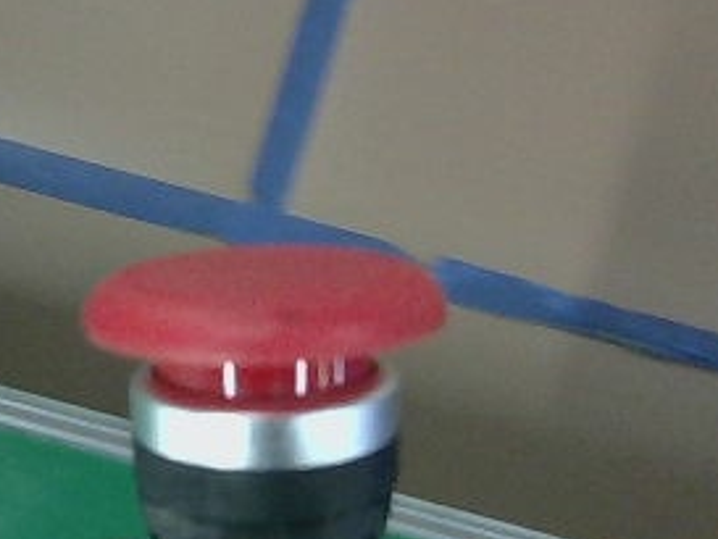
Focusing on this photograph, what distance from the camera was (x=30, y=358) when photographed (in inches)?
11.17

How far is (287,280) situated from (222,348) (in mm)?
17

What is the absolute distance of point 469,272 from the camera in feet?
0.949

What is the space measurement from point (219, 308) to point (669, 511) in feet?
0.633

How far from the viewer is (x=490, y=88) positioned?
28.7cm

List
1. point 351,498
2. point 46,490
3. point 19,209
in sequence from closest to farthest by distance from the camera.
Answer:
point 351,498
point 46,490
point 19,209

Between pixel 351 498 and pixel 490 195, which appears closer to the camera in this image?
pixel 351 498

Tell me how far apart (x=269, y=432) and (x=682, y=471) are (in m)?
0.189

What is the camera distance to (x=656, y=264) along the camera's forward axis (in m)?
0.292

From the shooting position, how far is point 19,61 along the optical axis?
27.9 cm

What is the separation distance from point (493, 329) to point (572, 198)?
0.034 metres

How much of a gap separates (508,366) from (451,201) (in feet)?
0.134

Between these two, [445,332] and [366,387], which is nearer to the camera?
[366,387]

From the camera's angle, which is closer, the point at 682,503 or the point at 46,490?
the point at 46,490

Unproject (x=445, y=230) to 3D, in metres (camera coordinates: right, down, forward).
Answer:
(0.019, -0.009, 0.289)

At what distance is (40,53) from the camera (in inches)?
10.98

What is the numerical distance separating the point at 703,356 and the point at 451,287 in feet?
0.195

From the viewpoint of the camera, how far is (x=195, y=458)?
5.12 inches

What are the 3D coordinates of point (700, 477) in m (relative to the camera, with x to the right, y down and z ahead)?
(0.079, 0.049, 0.297)

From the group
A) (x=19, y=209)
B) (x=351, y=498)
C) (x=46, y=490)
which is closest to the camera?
(x=351, y=498)

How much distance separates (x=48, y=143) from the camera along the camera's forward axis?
0.281 m

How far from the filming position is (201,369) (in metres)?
0.133

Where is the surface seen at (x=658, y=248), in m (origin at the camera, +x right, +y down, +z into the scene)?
(0.067, -0.004, 0.292)
